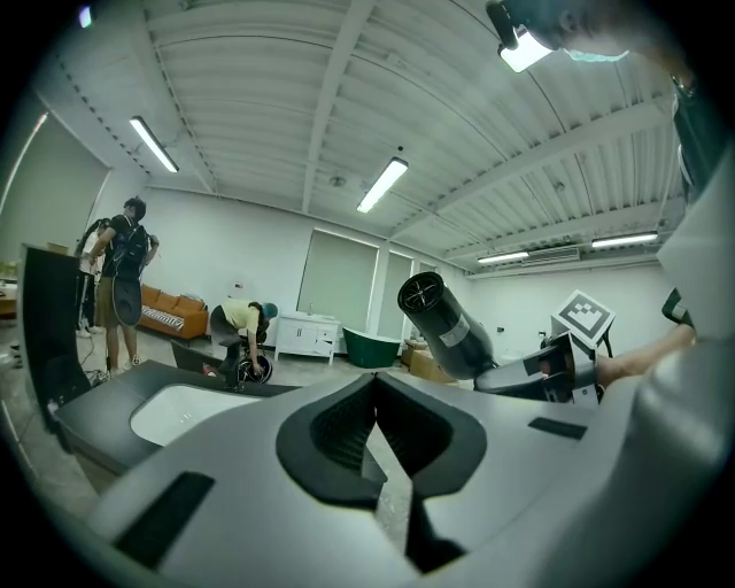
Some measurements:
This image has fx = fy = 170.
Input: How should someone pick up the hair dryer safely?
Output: By its handle, keeping the vents clear
Input: How far away from the viewer does the spot at pixel (294, 215) sit?
Output: Approximately 3.23 meters.
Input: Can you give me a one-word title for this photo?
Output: Workshop
Input: how far away is the spot at pixel (341, 303) from the camera in this shot
Output: About 3.61 meters.
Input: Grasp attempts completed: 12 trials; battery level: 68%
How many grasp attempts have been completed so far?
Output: 12 trials of grasp attempts have been completed.
Input: ok so the dryer seen at (447, 327) and the spot at pixel (512, 222), which one is further away from the camera in this shot
Output: The spot at pixel (512, 222) is more distant.
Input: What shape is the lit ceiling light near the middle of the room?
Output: A long, thin rectangle
